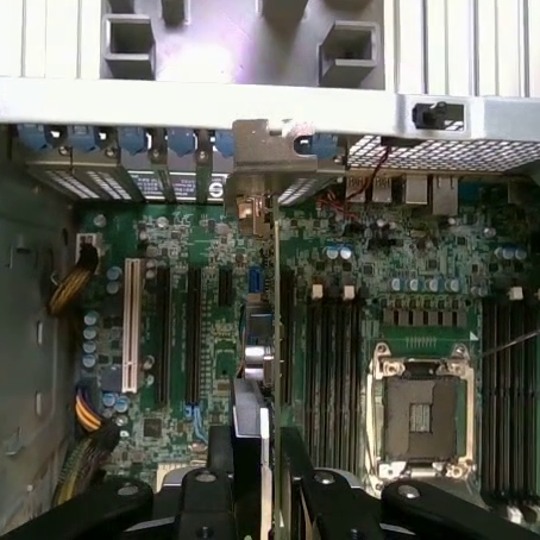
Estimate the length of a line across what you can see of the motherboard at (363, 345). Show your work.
Actual size: about 31.3 cm
Edges: (82, 345), (539, 345)
Apparent size = 539 - 82 = 457 px
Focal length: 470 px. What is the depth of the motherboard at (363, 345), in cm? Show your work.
Distance from the camera = focal length * actual size / apparent size = 470 * 31.3 / 457 = 32.2 cm
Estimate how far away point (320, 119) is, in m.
0.169
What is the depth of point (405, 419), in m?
0.317
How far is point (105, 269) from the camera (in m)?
0.314
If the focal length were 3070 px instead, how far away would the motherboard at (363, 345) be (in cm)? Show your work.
Distance from the camera = focal length * actual size / apparent size = 3070 * 31.3 / 457 = 210.3 cm
